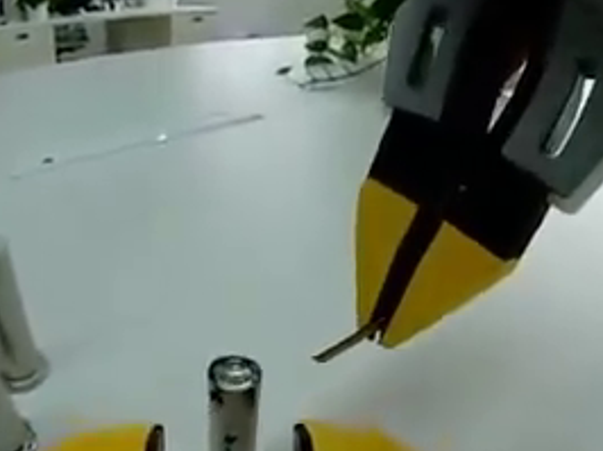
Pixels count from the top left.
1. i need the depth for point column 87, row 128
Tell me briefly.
Approximately 482 millimetres.
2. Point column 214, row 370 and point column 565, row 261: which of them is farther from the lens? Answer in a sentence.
Point column 565, row 261 is the farther one.
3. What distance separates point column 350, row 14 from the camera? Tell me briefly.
756 millimetres, roughly.
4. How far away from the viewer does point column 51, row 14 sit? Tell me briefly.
About 2961 millimetres.
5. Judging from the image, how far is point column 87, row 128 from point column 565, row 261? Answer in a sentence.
They're about 478 millimetres apart.
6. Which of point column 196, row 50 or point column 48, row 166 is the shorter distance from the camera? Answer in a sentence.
Pretty sure it's point column 48, row 166.
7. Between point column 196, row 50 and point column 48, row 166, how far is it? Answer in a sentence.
My estimate is 747 millimetres.
